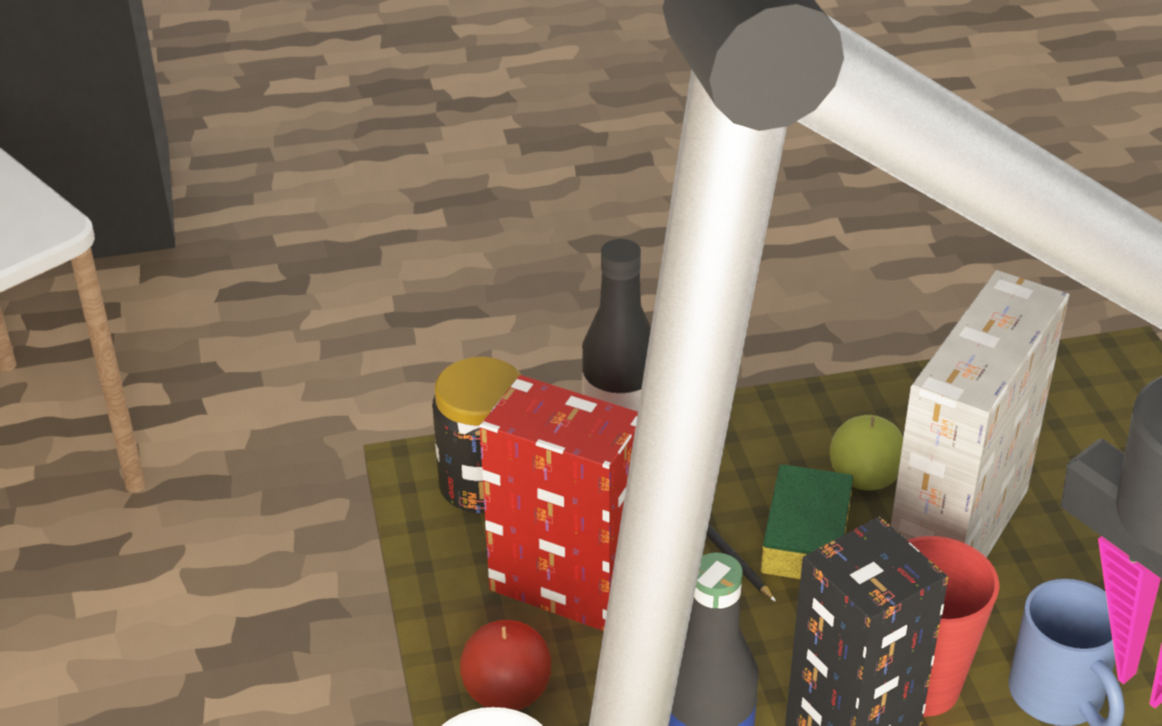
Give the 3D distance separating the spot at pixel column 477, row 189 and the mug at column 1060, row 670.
~6.8 ft

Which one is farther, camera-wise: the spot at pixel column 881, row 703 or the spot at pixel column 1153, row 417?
the spot at pixel column 881, row 703

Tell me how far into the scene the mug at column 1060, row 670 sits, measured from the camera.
~4.0 ft

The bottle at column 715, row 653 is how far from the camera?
~3.6 ft

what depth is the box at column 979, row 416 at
~4.0 ft

